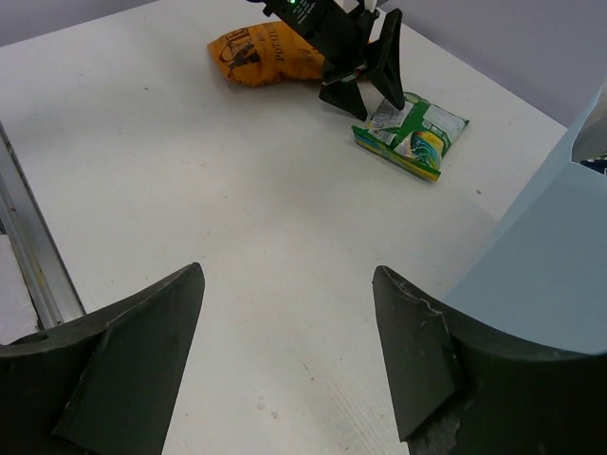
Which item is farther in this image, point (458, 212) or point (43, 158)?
point (43, 158)

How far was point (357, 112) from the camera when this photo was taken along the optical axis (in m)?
0.553

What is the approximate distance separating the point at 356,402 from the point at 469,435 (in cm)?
30.8

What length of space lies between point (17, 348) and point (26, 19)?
0.865 m

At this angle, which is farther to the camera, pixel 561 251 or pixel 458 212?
pixel 458 212

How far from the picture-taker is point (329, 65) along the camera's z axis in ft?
1.641

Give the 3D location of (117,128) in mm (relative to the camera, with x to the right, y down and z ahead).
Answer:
(-277, -155, 546)

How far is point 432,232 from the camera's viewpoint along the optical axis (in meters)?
0.459

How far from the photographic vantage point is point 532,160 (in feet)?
1.739

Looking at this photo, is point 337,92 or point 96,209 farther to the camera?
point 337,92

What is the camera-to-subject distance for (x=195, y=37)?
680 mm

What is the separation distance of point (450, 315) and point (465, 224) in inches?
16.11

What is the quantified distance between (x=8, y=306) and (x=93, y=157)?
222mm

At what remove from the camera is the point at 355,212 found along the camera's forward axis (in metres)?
0.473

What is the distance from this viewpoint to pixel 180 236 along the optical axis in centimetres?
44.8

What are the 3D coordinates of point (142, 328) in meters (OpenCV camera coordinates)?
(-0.041, 0.024, 0.094)

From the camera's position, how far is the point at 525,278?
0.725 ft
